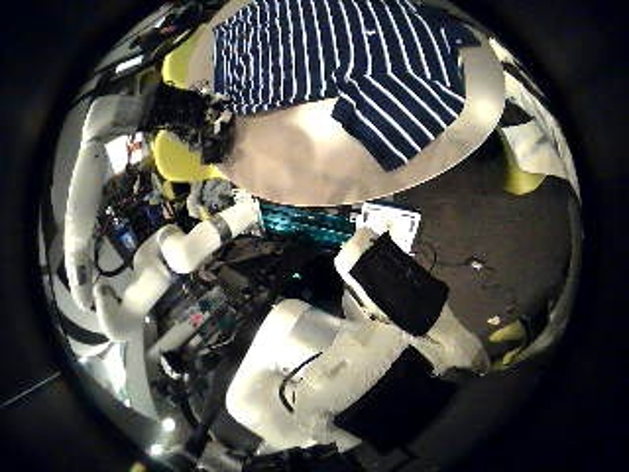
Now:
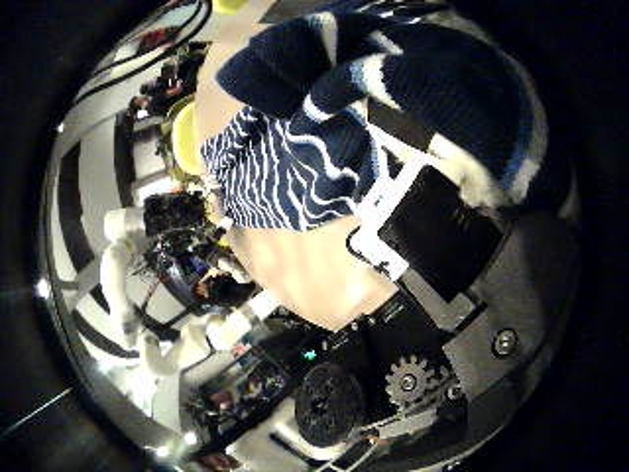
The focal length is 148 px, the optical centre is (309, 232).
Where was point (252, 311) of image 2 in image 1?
[223, 221]
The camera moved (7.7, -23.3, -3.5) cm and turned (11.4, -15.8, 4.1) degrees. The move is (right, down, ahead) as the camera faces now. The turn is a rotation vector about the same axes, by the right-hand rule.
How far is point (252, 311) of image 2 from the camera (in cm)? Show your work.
In image 1: (223, 221)
Lens distortion: too large to triangulate
Estimated depth ≈ 50.8 cm
